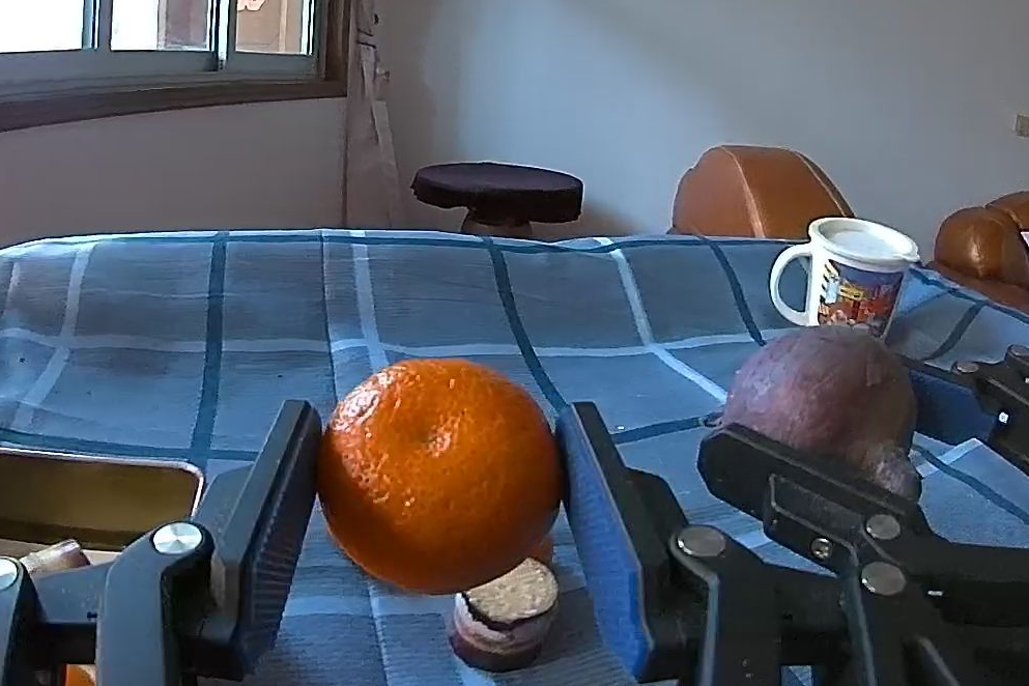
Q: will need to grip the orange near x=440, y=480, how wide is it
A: 4.2 centimeters
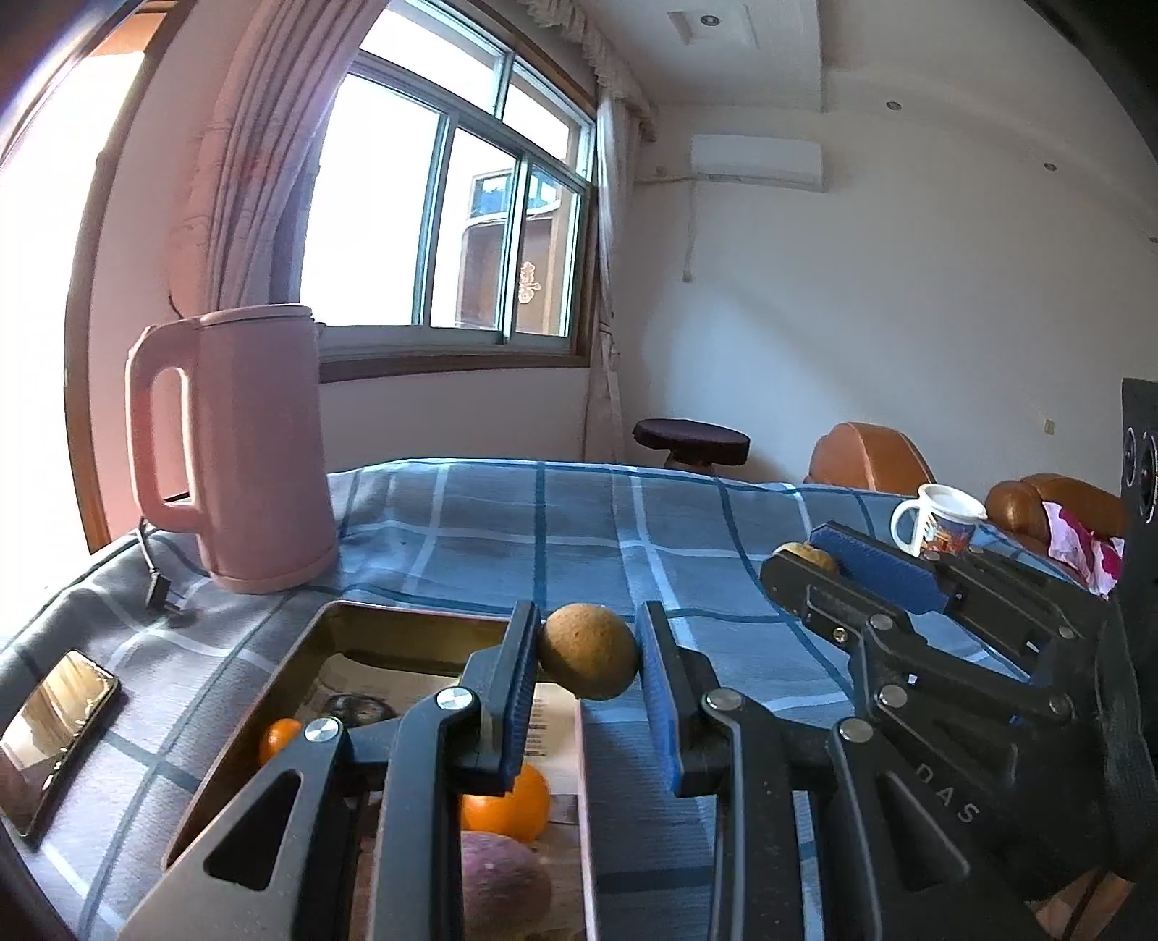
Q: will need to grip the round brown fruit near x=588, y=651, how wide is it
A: 2.6 centimeters
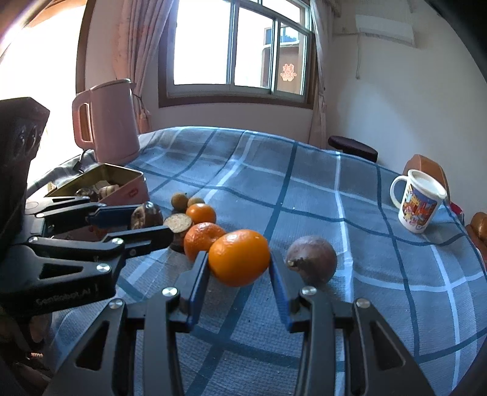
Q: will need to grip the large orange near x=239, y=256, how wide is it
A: 3.7 centimeters
